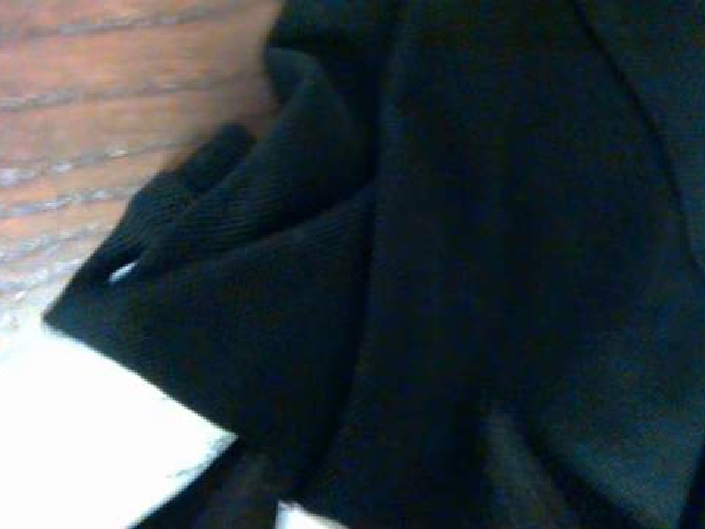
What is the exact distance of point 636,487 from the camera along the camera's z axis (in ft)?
0.380

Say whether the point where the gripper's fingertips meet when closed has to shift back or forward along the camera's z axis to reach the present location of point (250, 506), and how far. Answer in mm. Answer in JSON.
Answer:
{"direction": "back", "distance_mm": 28}

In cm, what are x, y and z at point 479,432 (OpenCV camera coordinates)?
(2.5, 3.3, 9.1)

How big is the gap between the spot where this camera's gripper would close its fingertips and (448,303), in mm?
30

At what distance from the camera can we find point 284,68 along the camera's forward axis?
87mm

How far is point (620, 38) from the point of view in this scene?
102 millimetres

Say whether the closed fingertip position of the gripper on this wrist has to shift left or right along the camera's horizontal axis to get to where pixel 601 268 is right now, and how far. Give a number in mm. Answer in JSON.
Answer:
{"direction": "right", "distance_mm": 55}

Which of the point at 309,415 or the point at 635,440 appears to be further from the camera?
the point at 635,440

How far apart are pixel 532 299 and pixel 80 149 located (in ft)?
0.318

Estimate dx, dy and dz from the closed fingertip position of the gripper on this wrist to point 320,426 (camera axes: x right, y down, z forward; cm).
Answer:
(-1.2, -0.3, -0.3)

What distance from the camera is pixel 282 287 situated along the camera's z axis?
0.085 meters

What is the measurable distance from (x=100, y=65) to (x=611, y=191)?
0.110m

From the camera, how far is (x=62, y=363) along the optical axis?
9.3cm

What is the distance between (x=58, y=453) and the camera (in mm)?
97

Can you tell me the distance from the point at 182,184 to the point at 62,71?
1.08 inches

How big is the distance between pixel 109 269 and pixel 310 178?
0.037m

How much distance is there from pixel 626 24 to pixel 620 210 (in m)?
0.042

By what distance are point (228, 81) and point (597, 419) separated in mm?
112

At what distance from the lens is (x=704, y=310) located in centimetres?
12.2

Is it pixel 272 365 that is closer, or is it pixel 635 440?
pixel 272 365

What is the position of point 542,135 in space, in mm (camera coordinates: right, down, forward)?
(43, -29, 104)

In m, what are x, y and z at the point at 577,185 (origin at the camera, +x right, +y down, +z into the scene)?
(0.053, -0.018, 0.108)

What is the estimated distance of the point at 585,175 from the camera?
10.8 centimetres

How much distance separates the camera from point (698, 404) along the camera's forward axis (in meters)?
0.124
